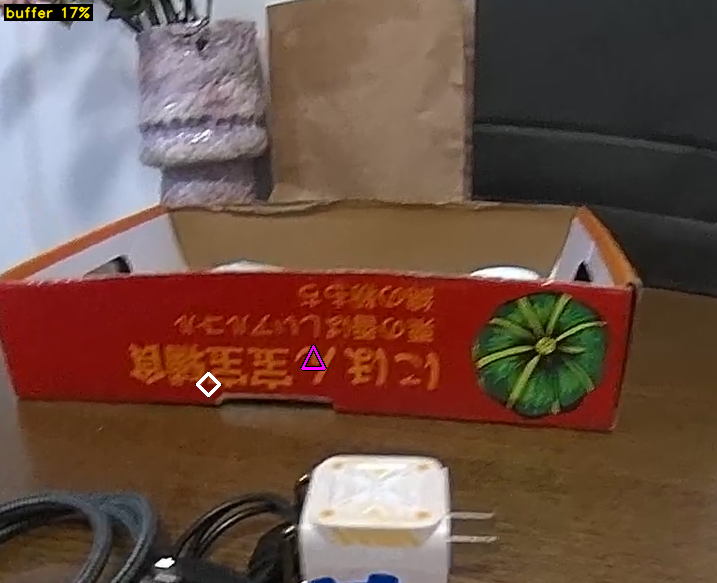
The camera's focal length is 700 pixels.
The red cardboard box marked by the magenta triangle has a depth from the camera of 32.2 cm.
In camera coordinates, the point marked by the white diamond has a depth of 33.7 cm.
